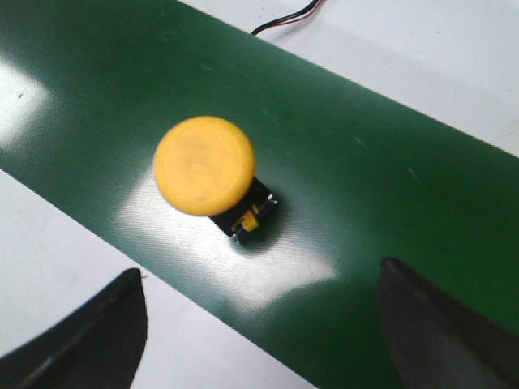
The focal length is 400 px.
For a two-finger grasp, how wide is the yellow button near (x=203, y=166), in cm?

about 4cm

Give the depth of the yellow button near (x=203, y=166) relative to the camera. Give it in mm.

about 140mm

